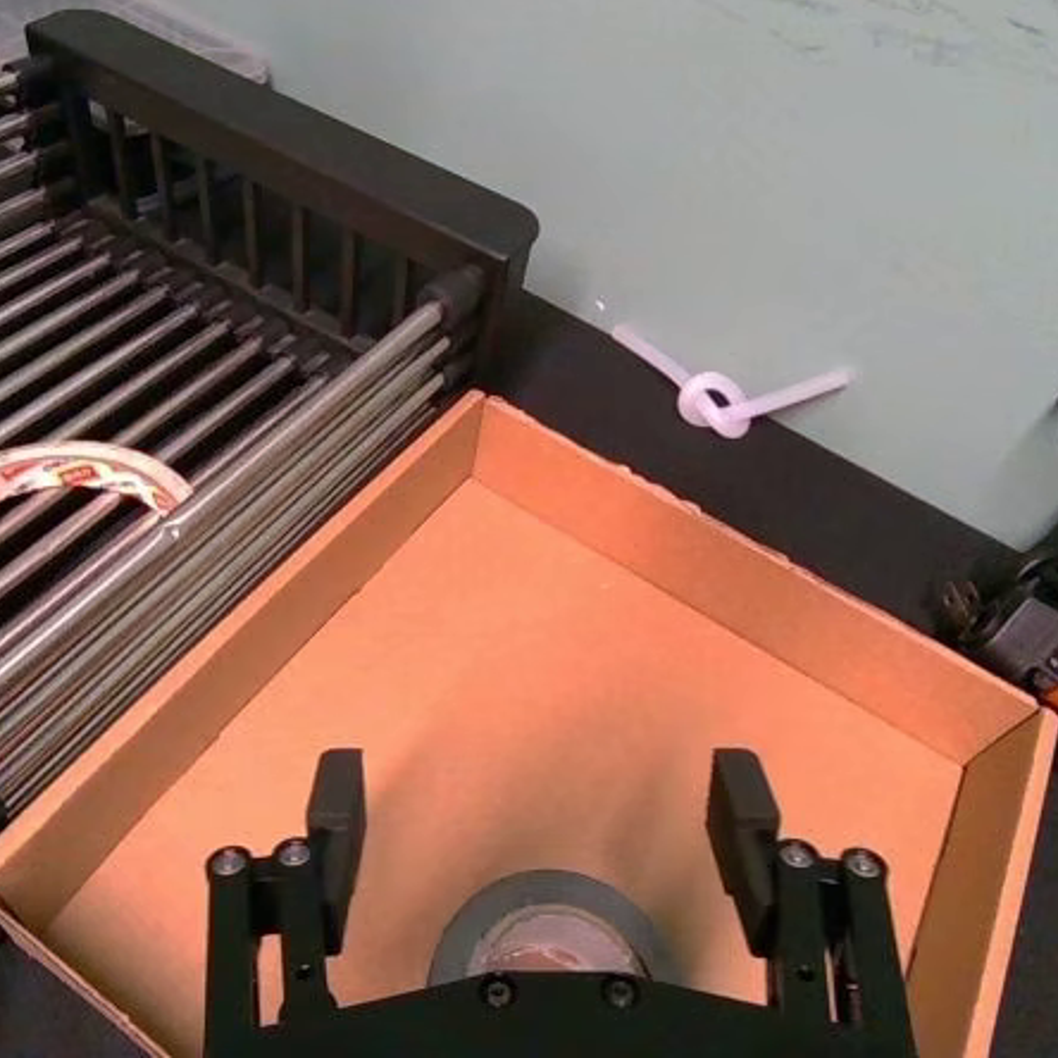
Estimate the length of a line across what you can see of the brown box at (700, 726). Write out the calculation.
Real size ≈ 24.4 cm
Edges: (121, 723), (1055, 728)
Size in pixels = √((1055 - 121)² + (728 - 723)²) = 934 px
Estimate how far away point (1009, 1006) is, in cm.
24.4
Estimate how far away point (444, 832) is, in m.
0.253
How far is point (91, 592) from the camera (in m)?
0.198
